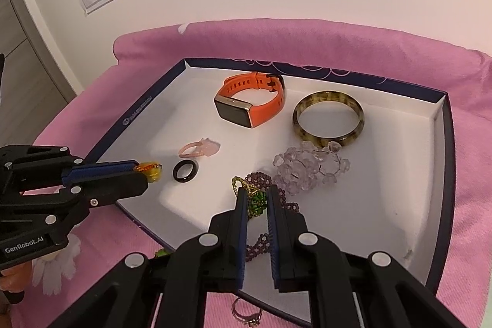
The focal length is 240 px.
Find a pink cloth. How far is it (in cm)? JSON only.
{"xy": [356, 49], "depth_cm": 23.5}
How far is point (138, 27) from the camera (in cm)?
45.3
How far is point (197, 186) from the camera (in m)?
0.187
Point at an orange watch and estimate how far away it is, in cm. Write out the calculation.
Location: (246, 114)
Endpoints: (214, 99), (284, 99)
Size in pixels = 284 - 214 = 70 px
Actual size: about 6.4 cm
Distance from the camera = focal length * actual size / size in pixels = 240 * 6.4 / 70 = 21.9 cm
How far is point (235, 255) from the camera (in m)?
0.076
